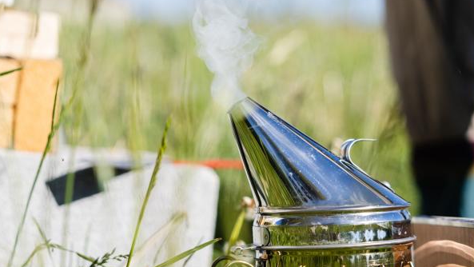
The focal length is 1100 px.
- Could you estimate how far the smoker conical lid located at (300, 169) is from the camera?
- Approx. 70.2 cm.
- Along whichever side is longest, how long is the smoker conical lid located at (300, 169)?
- Approx. 12.0 cm.
